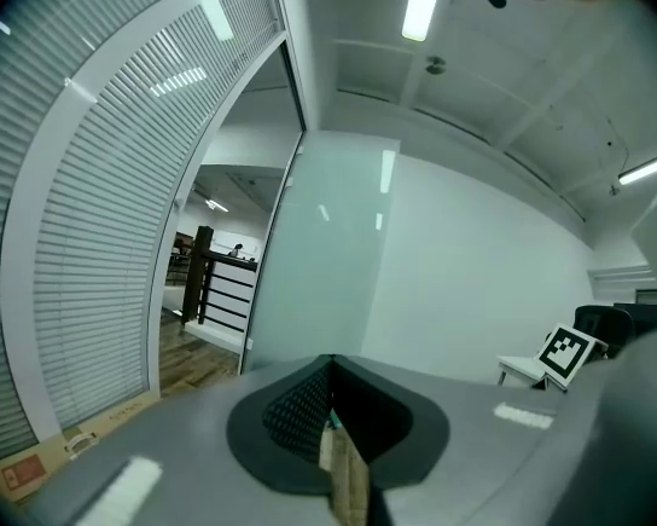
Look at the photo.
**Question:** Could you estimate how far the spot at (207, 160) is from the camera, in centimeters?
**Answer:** 220.2cm

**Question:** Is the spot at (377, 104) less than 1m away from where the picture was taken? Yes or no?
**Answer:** no

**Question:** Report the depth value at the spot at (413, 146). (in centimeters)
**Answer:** 186.7cm

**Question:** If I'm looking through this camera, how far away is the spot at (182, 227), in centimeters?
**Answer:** 420.9cm

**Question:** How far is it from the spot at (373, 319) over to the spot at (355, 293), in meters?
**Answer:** 0.469m

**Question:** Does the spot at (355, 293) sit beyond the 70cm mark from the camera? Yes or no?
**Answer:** yes

